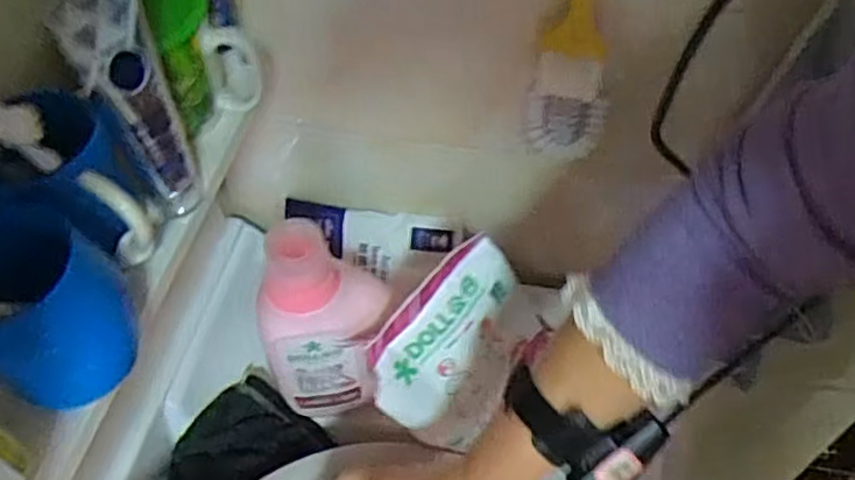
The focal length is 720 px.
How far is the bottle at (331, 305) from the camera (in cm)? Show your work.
Opposite edges: (311, 221), (312, 417)
Physical size ≈ 16.6 cm
Apparent size = √((312 - 311)² + (417 - 221)²) = 196 px
Depth = focal length · physical size / apparent size = 720 · 16.6 / 196 = 61.0 cm
